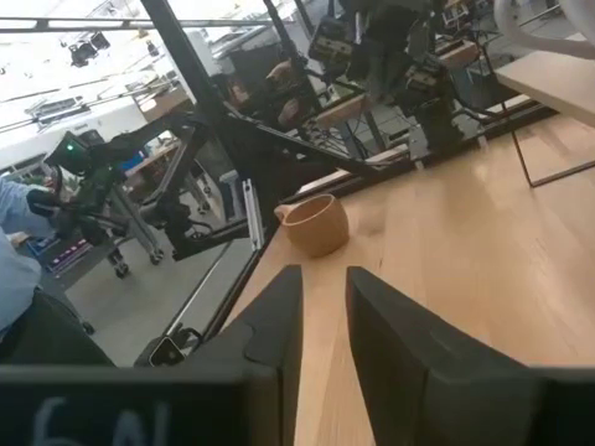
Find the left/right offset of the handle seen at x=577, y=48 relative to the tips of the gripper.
Probably 16.7 cm right.
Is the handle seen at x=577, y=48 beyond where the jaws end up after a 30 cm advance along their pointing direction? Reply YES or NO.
NO
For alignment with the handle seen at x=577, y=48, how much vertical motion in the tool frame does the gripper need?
The handle seen at x=577, y=48 is 7.0 cm up.
